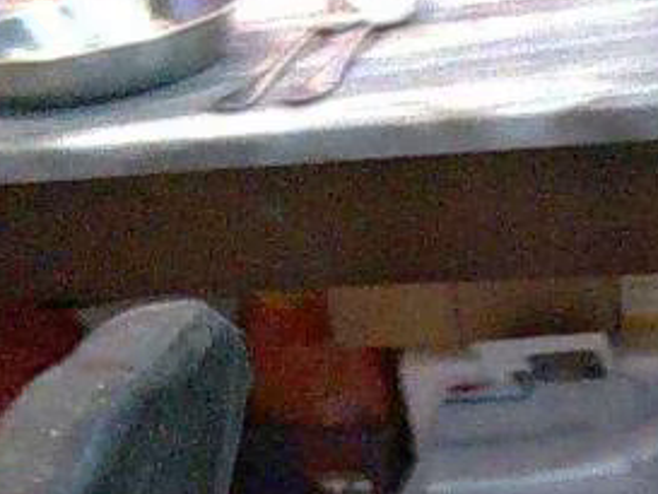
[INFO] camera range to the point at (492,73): 0.445 m.
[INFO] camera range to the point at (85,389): 0.079 m.
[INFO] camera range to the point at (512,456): 0.883 m.
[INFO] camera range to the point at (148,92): 0.514 m.
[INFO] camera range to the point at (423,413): 1.036 m.
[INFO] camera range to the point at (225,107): 0.470 m.
